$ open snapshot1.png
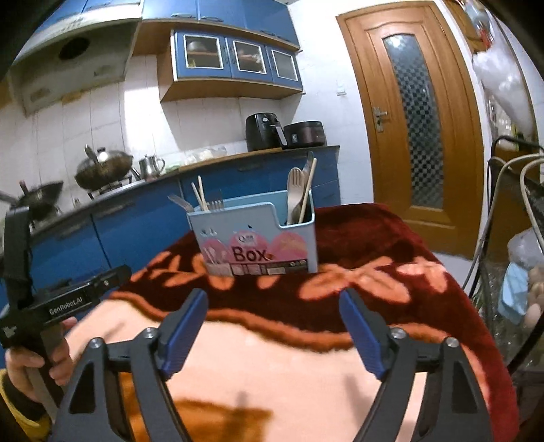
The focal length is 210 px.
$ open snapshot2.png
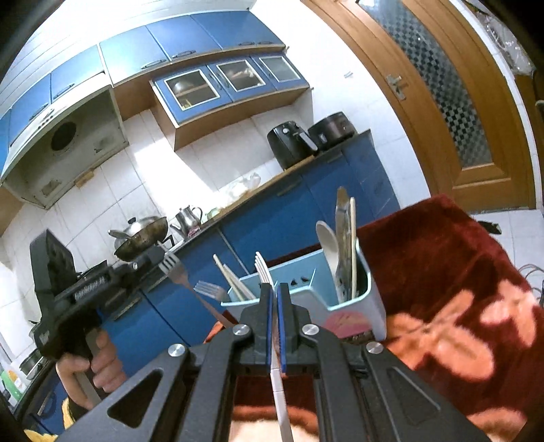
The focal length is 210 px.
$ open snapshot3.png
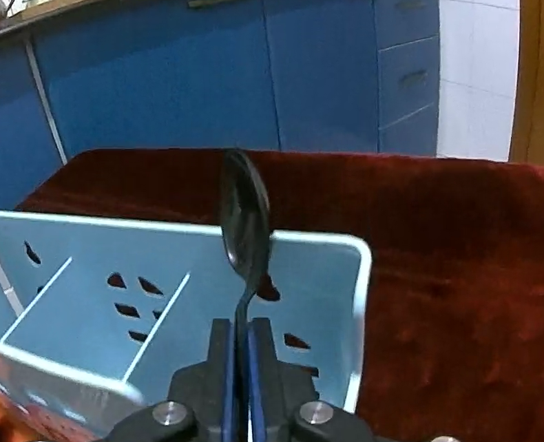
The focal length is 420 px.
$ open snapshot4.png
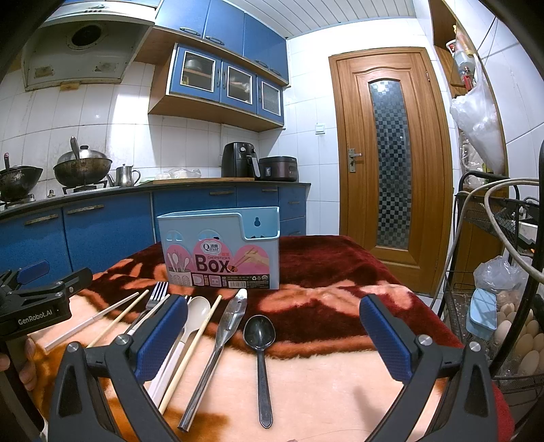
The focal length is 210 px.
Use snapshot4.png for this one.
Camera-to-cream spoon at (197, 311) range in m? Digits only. 0.2
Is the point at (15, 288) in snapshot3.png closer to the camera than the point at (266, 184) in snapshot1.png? Yes
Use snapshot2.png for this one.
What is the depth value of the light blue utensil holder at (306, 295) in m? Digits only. 0.2
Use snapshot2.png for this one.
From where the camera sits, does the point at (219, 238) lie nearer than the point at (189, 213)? Yes
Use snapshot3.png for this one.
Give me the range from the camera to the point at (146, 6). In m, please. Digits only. 0.6
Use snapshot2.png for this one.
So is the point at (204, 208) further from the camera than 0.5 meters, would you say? Yes
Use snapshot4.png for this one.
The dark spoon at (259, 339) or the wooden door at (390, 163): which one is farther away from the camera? wooden door
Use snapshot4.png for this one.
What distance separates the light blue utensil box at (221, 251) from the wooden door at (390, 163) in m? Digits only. 1.4
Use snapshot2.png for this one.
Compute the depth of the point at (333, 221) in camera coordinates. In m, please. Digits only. 1.1
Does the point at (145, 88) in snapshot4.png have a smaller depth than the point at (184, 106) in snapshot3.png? No
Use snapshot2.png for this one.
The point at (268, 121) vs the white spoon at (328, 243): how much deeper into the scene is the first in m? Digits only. 1.3
